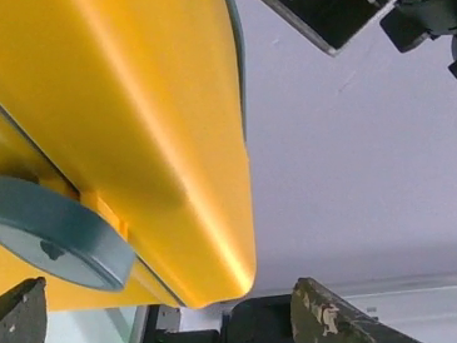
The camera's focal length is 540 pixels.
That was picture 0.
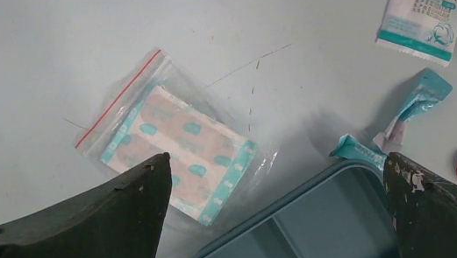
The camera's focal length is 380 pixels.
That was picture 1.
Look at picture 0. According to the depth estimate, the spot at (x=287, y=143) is seven hundred forty-two millimetres from the camera.
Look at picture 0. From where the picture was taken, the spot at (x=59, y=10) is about eighty-eight millimetres away.
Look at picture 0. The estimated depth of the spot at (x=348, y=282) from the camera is eight hundred eighty-six millimetres.
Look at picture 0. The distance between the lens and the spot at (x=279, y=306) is five hundred four millimetres.
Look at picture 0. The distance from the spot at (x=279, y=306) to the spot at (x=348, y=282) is four hundred thirteen millimetres.
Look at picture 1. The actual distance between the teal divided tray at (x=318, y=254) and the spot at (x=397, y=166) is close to one hundred seventy-one millimetres.
